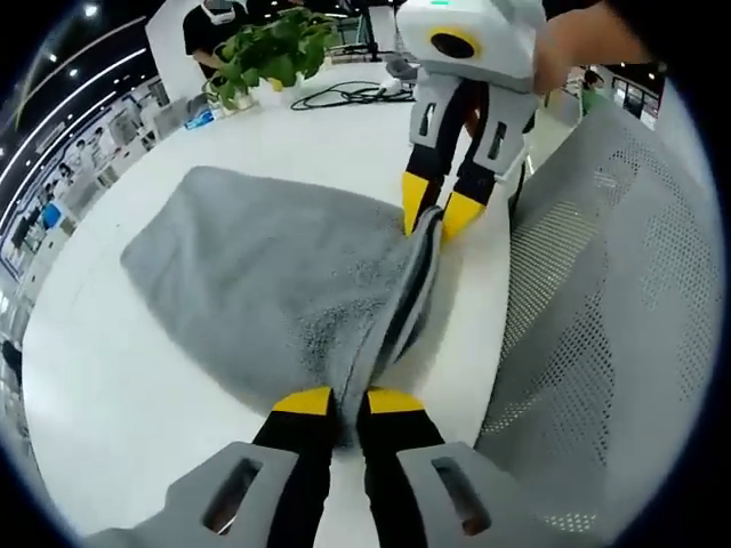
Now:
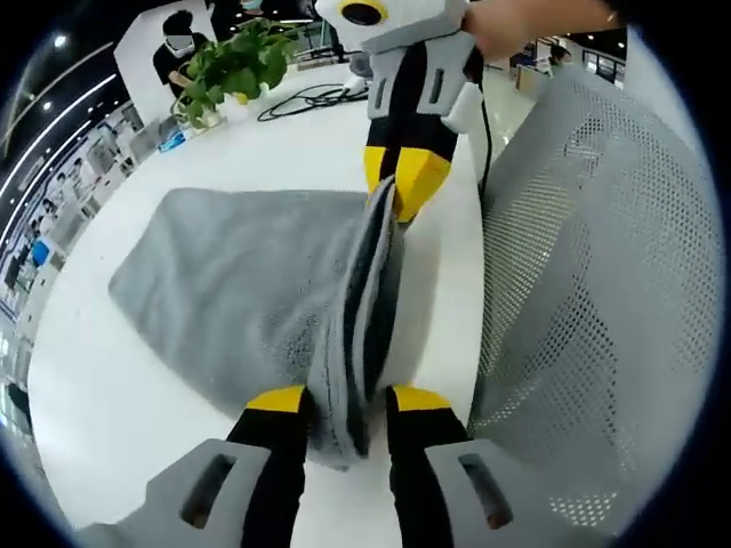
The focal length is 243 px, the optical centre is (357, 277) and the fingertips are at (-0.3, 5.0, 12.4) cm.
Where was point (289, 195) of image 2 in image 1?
[319, 191]
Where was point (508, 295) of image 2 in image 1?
[523, 306]
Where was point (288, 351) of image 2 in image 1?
[309, 340]
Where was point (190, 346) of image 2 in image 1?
[204, 326]
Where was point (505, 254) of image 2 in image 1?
[525, 267]
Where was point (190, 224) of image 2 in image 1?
[212, 204]
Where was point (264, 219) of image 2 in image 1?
[291, 211]
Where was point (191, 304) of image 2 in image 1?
[208, 284]
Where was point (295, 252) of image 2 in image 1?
[322, 248]
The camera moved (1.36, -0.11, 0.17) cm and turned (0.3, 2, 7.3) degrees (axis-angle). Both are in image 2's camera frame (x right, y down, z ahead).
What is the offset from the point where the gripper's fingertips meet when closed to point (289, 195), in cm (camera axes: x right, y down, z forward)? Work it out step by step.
Same point in image 1: (319, 191)
Lens distortion: too large to triangulate
Estimated depth ~ 22.0 cm
Right of the camera ~ -6.6 cm
Down from the camera ~ -8.0 cm
Offset = (right, down, depth) - fingertips = (-6.6, -8.0, 22.0) - (-0.3, 5.0, 12.4) = (-6.3, -13.0, 9.6) cm
Between the fingers? no
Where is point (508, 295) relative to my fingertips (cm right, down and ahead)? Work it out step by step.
Same point in image 1: (523, 306)
Lens distortion: too large to triangulate
Estimated depth ~ 13.7 cm
Right of the camera ~ 10.0 cm
Down from the camera ~ 1.1 cm
Offset = (right, down, depth) - fingertips = (10.0, 1.1, 13.7) - (-0.3, 5.0, 12.4) = (10.3, -3.9, 1.3) cm
Between the fingers? no
